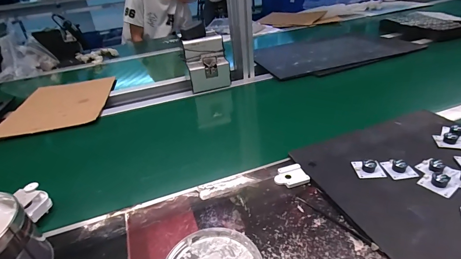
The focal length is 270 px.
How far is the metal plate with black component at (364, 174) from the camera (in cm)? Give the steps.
Opposite edges: (350, 162), (386, 176)
True size ~ 6.6 cm
Size in pixels = sqrt((386 - 350)**2 + (176 - 162)**2) = 39 px
Distance from the camera = focal length * true size / size in pixels = 270 * 6.6 / 39 = 45.7 cm
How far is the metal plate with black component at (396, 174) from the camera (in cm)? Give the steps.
Opposite edges: (379, 163), (419, 176)
True size ~ 7.0 cm
Size in pixels = sqrt((419 - 379)**2 + (176 - 163)**2) = 42 px
Distance from the camera = focal length * true size / size in pixels = 270 * 7.0 / 42 = 45.0 cm
